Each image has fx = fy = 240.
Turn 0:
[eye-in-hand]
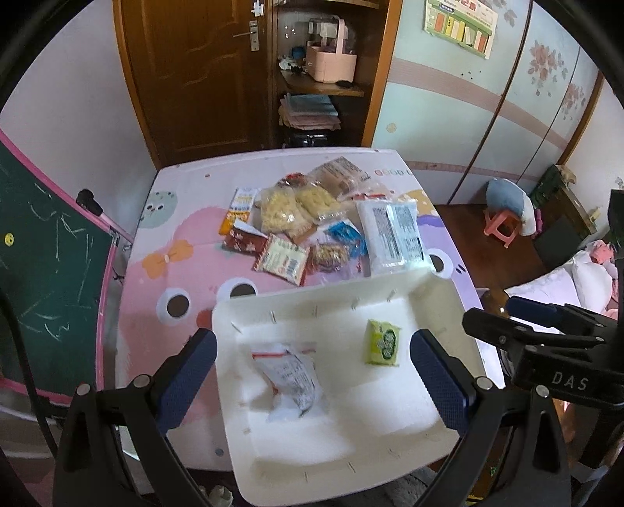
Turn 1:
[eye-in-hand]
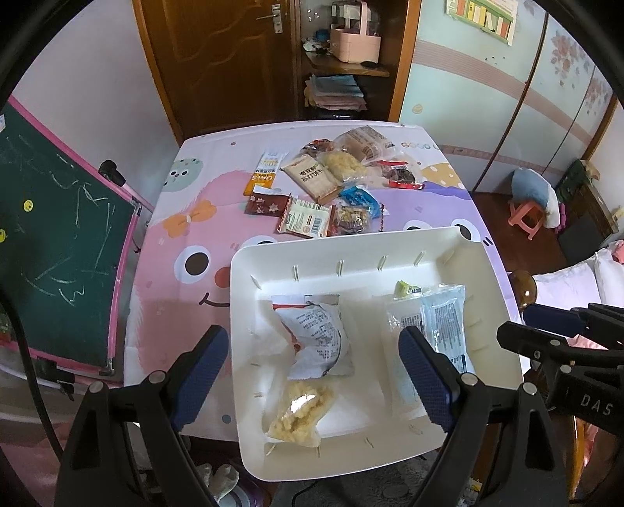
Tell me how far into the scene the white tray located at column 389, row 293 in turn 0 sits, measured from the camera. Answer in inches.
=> About 13.3 inches from the camera.
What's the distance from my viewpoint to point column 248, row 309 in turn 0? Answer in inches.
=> Estimated at 11.3 inches.
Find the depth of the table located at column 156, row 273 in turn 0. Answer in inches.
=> Somewhere near 14.3 inches.
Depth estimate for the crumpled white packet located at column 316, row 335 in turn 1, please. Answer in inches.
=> Depth: 9.2 inches.
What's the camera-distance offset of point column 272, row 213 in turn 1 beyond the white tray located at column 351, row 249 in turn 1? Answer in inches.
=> About 3.5 inches further away.
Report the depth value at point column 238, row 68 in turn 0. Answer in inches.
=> Roughly 37.4 inches.
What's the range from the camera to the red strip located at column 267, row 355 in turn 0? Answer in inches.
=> 10.1 inches.
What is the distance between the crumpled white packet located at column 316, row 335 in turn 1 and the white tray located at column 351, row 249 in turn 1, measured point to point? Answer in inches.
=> It's about 4.4 inches.
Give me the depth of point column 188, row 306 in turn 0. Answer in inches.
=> Somewhere near 13.3 inches.
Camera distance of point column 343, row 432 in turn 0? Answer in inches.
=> The depth is 10.2 inches.
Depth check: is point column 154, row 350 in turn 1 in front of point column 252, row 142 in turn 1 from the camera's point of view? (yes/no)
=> yes
